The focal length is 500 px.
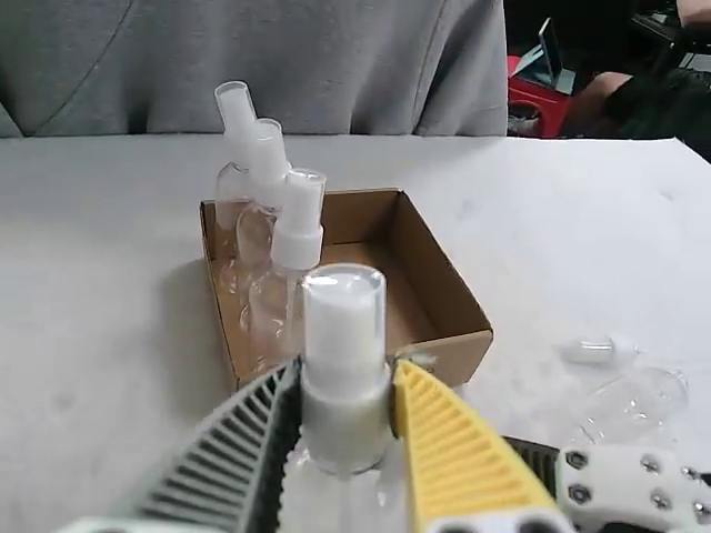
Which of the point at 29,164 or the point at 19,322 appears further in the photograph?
the point at 29,164

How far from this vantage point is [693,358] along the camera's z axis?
0.390 metres

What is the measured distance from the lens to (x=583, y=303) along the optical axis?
0.415 m

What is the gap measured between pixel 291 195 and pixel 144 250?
0.207 meters

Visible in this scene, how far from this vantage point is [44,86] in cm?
42.7

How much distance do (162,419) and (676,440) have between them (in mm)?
325

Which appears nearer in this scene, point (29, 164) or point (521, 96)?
point (29, 164)

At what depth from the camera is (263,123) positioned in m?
0.254

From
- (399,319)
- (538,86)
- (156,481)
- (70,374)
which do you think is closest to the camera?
(156,481)

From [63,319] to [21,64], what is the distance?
23.4cm

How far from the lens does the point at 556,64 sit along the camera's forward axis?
162.1 centimetres

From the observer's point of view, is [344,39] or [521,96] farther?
[521,96]

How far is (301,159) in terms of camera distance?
505 millimetres

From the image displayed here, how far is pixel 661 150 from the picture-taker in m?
0.667

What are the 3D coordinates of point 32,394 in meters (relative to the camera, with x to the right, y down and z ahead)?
(-0.182, 0.072, 0.281)

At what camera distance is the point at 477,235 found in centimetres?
45.9

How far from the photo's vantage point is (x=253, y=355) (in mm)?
278

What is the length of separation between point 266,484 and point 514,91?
1753 millimetres

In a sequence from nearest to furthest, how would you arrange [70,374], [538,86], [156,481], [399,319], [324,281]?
[156,481], [324,281], [70,374], [399,319], [538,86]

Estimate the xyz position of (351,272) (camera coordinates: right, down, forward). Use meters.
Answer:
(-0.001, 0.001, 0.117)

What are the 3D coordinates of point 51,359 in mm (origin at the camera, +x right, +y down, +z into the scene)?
(-182, 55, 299)

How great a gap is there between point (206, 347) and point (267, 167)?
13.2 centimetres

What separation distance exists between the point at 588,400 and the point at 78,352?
33.2 centimetres
